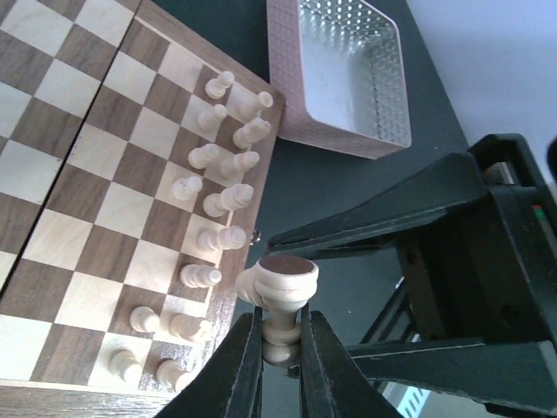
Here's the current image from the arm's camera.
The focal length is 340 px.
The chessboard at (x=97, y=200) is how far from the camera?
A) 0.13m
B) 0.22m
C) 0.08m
B) 0.22m
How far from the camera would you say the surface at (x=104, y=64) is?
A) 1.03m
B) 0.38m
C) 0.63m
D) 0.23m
D) 0.23m
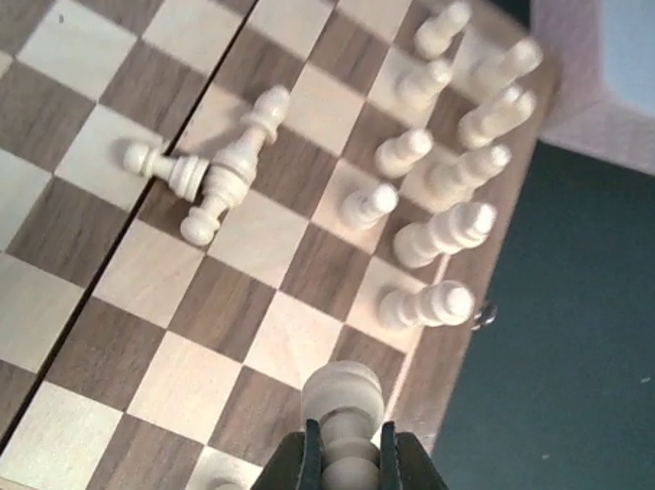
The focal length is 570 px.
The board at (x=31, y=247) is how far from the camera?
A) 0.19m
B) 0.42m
A) 0.19m
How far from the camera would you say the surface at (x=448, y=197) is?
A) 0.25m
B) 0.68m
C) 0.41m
A) 0.25m
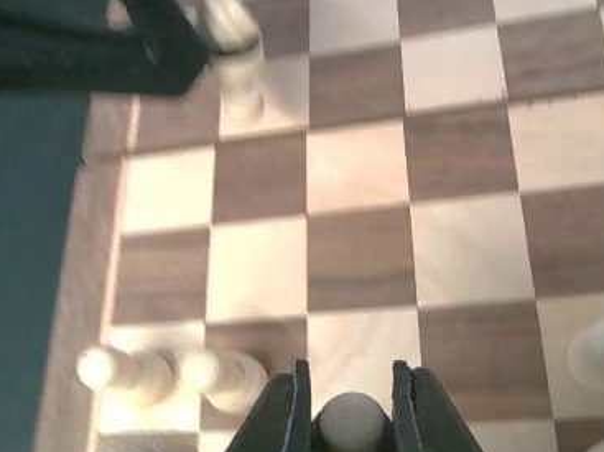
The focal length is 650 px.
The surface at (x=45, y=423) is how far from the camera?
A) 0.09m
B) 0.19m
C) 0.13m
B) 0.19m
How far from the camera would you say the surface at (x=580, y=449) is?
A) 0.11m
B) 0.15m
B) 0.15m
